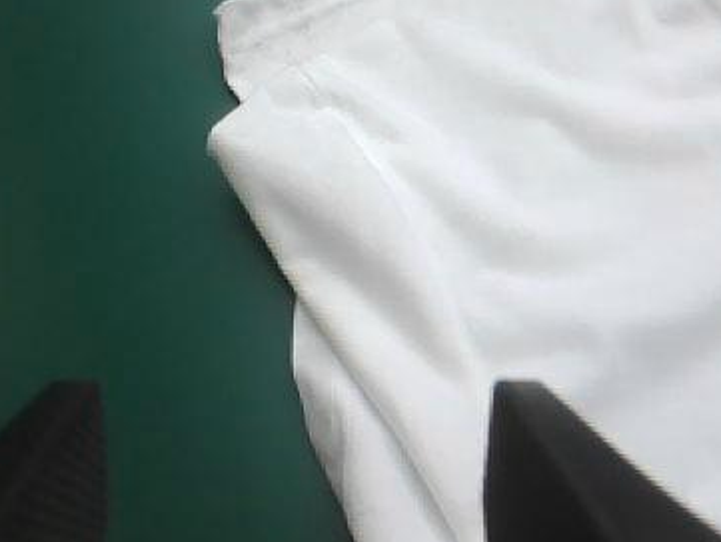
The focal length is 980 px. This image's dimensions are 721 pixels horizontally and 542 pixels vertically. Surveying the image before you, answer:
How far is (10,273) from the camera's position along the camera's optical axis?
37.2 centimetres

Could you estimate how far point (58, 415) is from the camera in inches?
4.10

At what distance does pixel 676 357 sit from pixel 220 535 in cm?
16.4

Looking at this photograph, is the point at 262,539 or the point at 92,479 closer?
the point at 92,479

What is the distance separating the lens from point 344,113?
1.250 feet

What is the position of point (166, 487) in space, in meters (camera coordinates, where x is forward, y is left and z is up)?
(0.344, 0.067, -0.074)

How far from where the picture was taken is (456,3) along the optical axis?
39.8 cm

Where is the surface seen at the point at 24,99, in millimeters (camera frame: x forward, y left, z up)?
(397, 139, 71)

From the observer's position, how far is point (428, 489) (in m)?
0.324

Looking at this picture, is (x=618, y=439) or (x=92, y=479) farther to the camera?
(x=618, y=439)

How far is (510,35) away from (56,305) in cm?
20.5

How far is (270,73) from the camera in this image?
39.3cm

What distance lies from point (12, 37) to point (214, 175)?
0.113m

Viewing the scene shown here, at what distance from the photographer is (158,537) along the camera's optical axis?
0.338 metres

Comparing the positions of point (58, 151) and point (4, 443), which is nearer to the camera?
point (4, 443)

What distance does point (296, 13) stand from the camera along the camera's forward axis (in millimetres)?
401

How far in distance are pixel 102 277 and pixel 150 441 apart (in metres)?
0.065

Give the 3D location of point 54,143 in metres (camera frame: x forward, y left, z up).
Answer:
(0.390, 0.123, 0.052)

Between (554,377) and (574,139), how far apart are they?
92 mm

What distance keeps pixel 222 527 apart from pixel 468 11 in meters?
0.219

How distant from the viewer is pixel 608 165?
37.1 centimetres
